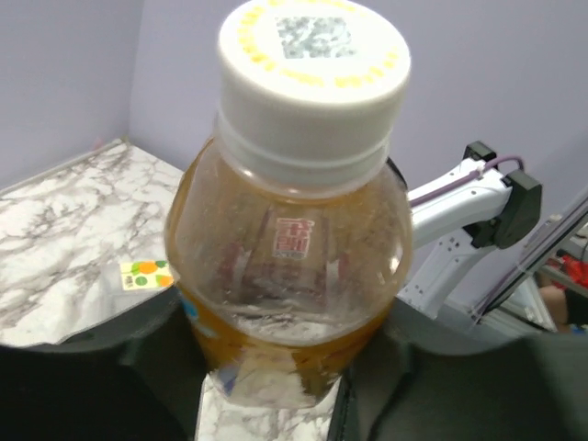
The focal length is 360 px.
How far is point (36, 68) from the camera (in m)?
0.632
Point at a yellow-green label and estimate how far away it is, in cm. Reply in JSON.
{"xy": [145, 275], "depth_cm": 54.7}
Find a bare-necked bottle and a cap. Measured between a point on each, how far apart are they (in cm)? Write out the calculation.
Bare-necked bottle: pixel (288, 239), depth ≈ 6.6 cm
Cap: pixel (315, 69), depth ≈ 4.9 cm
Difference in the image plane ≈ 2.4 cm
Depth difference = 6.6 - 4.9 = 1.7 cm
Distance = √(difference in the image plane² + depth difference²) = √(2.4² + 1.7²) = 2.9 cm
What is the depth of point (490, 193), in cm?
39.3
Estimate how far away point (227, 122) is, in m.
0.058
